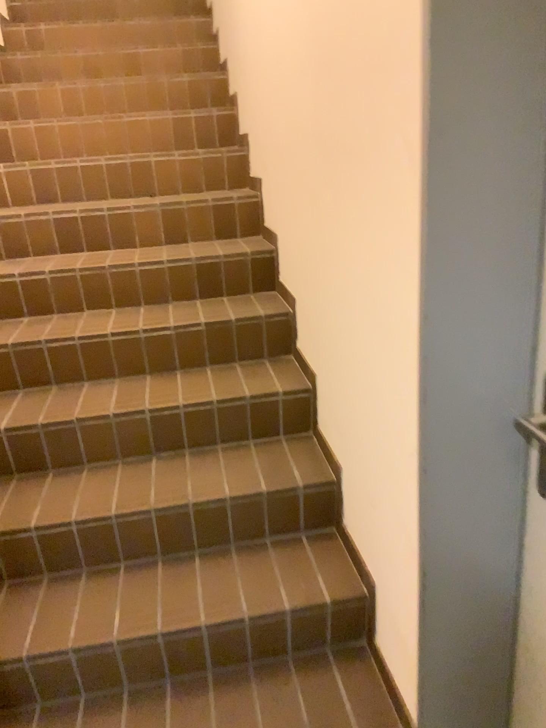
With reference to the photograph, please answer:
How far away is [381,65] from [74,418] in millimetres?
1332

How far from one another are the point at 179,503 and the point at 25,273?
115cm

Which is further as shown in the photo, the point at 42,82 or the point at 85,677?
the point at 42,82

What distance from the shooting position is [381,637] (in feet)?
4.91

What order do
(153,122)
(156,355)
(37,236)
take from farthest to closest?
(153,122)
(37,236)
(156,355)

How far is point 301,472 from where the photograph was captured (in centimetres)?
183

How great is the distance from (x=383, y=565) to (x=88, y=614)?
2.50 feet

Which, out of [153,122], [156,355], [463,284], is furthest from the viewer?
[153,122]

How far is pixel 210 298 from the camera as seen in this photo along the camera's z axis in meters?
2.30

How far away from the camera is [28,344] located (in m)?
2.02

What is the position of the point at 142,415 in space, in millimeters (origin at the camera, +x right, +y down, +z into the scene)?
(-399, 182, 1860)

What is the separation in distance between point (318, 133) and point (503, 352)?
2.72 feet

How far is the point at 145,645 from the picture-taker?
1.46 meters

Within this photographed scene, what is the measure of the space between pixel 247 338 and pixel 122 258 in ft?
2.13

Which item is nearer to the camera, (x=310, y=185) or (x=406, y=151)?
(x=406, y=151)

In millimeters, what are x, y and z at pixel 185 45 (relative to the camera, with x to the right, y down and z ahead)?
(-489, -1747, 3395)

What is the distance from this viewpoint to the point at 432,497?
41.9 inches

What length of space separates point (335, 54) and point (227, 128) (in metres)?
1.68

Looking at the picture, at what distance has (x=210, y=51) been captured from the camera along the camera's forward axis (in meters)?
3.31

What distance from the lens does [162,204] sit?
2588 mm

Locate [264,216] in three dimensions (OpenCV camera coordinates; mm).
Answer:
(-30, -572, 2469)

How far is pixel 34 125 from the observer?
2834mm

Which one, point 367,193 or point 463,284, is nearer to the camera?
point 463,284
